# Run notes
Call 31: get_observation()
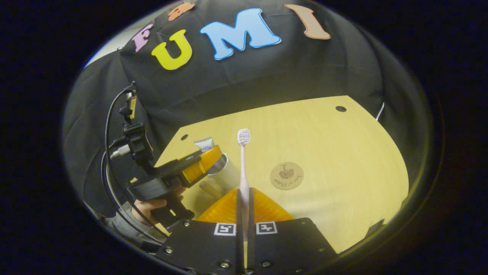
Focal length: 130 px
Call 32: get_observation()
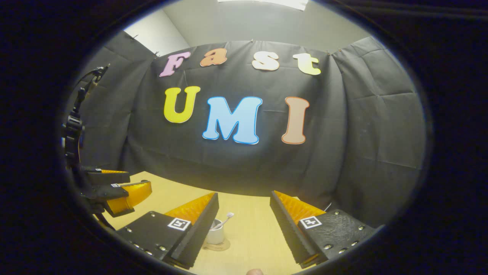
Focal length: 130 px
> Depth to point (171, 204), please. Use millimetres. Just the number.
429
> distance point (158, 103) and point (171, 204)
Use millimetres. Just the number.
811
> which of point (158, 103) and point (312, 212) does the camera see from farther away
point (158, 103)
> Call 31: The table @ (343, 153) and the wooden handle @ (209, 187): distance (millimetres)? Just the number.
396
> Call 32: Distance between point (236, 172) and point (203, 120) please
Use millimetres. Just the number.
422
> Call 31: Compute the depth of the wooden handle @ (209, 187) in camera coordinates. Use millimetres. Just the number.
269
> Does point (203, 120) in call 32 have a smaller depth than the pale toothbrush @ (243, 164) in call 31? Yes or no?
No
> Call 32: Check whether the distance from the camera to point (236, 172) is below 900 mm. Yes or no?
Yes
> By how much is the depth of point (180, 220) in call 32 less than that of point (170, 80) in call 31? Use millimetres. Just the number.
531
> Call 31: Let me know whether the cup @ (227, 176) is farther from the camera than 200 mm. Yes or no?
Yes
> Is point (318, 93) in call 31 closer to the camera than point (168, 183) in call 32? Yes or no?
Yes
